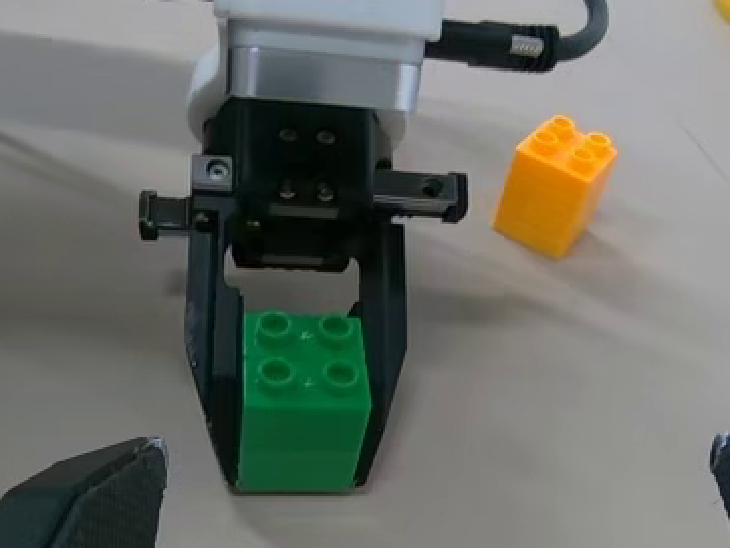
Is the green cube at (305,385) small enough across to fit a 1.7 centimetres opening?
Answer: no
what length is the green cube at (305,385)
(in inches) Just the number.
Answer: 1.8
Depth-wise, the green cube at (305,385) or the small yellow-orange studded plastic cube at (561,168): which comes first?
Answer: green cube
